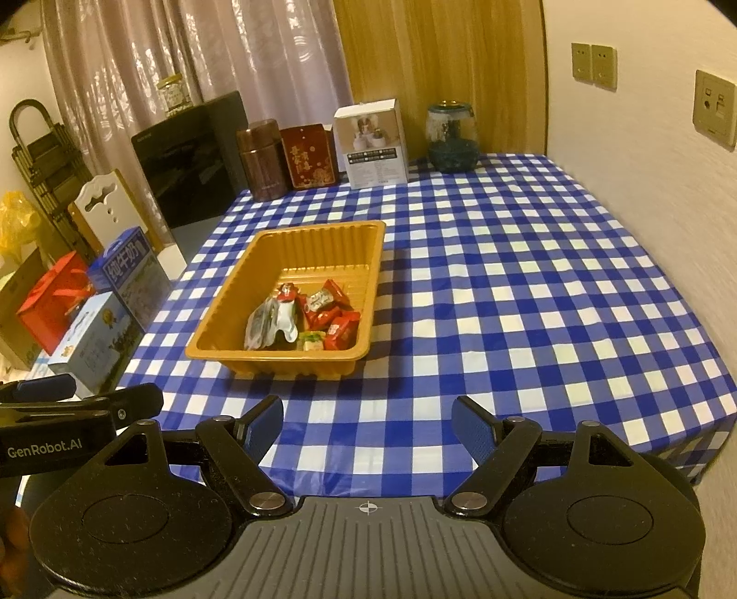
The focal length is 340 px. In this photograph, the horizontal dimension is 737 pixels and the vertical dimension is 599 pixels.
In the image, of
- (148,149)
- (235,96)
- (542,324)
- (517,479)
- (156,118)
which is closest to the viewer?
(517,479)

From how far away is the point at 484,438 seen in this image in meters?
0.094

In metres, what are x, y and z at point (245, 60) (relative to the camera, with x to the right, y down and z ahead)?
(-0.592, -1.263, 1.250)

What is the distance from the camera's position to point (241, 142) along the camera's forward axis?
27.95 inches

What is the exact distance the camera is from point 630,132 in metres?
0.406

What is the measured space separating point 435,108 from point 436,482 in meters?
0.732

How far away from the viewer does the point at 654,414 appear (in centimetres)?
26.2

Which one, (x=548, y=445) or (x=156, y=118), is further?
(x=156, y=118)

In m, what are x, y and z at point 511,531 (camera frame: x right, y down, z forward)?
(0.024, 0.036, 0.047)

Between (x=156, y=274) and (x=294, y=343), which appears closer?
(x=294, y=343)

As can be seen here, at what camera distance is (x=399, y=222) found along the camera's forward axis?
0.617 meters

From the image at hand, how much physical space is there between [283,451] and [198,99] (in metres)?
1.794

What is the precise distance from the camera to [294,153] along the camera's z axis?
2.429 ft

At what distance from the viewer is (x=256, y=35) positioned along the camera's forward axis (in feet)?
3.808

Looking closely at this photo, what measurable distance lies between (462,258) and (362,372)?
249mm

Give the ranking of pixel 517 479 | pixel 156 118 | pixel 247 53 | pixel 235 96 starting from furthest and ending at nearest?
pixel 156 118, pixel 247 53, pixel 235 96, pixel 517 479

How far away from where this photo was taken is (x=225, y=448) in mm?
74

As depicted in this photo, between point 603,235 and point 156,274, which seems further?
point 156,274

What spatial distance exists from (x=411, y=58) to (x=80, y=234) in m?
1.430

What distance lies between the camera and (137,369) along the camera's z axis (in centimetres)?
44.3

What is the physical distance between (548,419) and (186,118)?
3.642 feet

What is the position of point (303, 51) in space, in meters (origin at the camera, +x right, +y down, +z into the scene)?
(-0.299, -1.250, 1.234)

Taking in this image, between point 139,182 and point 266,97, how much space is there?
1.002m
